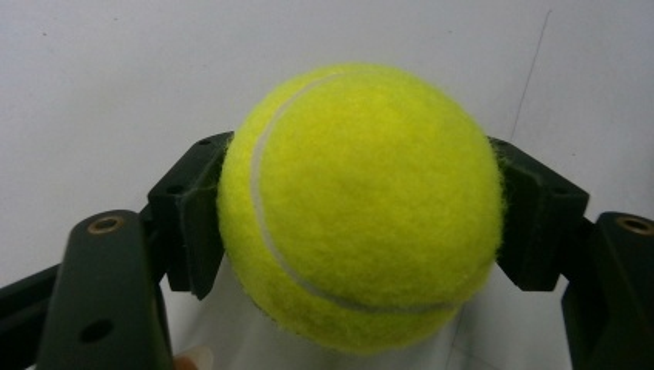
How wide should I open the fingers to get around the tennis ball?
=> Approx. 5.2 cm
